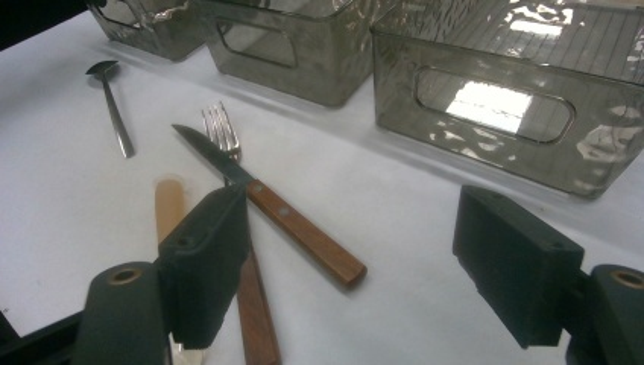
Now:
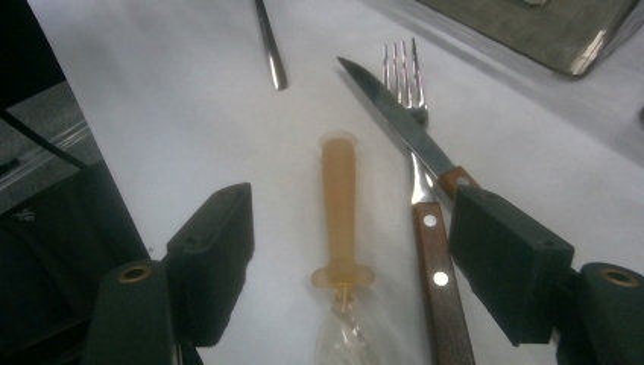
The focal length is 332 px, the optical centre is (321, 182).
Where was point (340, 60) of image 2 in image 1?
[174, 126]
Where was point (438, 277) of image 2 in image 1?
hidden
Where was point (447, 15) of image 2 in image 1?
[254, 82]
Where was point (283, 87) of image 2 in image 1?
[130, 155]
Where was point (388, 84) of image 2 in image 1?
[210, 136]
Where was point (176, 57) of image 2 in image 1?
[35, 149]
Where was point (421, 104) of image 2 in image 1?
[237, 145]
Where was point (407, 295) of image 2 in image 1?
hidden
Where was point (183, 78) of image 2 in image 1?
[41, 165]
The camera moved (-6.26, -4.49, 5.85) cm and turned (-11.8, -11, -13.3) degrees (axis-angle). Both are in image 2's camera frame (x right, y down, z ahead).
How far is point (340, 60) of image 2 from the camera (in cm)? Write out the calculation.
In image 1: (174, 126)
Lens distortion: small
Corrected for the turn = (174, 126) rotated by (11.8, 11, 13.3) degrees = (262, 32)
Shift in x = 262 − 340 = -78 px
Pixels from centre = 262 − 321 = -59 px
Depth = (focal length × move right − pixels from centre × move ahead) ÷ shift = (332 × (-6.26) − (-59) × 5.85) ÷ (-78) = (-2078.32 − (-345.15)) ÷ (-78) = -1733.17 ÷ (-78) = 22.2 cm
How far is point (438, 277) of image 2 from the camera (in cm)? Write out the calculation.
In image 1: hidden, so can't triangulate
Depth by eye ≈ 14.0 cm
